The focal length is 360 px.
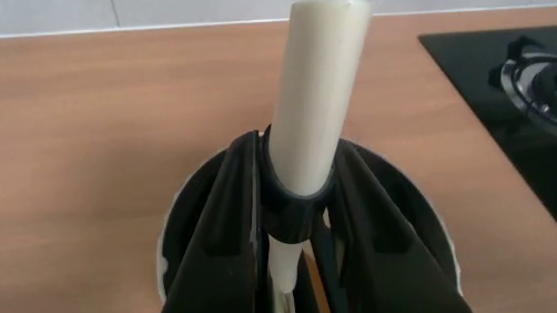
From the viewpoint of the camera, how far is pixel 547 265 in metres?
0.343

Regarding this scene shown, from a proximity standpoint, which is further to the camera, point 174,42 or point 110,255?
point 174,42

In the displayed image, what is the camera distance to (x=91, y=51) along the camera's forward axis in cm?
54.4

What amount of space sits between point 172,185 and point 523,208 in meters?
0.383

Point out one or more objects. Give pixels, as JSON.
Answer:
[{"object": "holder", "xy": [169, 256]}, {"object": "cream handle", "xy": [316, 81]}]

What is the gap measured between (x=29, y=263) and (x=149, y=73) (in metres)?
0.306

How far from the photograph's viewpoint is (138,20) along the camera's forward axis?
588mm

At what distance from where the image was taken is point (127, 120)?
1.535ft

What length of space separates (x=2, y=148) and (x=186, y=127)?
22.0 cm

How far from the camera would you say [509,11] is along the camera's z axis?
2.234ft

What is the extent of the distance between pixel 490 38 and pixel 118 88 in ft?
1.955

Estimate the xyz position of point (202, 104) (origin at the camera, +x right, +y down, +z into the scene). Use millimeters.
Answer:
(-108, -73, 505)

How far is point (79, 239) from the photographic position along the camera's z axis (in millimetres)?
359

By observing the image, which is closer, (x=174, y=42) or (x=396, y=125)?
(x=396, y=125)

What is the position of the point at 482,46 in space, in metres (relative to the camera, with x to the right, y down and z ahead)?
(0.325, -0.177, 0.581)

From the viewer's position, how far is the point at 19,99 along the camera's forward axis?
1.520 ft

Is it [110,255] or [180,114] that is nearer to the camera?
[110,255]

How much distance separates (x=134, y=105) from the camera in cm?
48.7
